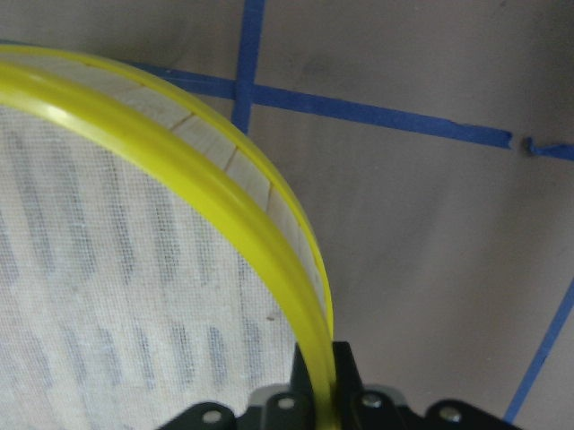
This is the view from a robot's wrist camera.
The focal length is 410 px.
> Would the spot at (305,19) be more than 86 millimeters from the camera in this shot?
yes
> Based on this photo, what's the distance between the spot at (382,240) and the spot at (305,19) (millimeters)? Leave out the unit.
135
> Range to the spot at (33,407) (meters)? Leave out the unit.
0.176
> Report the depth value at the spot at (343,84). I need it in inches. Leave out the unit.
8.7
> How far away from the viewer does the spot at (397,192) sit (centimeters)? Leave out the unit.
24.7
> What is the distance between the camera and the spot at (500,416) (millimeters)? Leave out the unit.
323
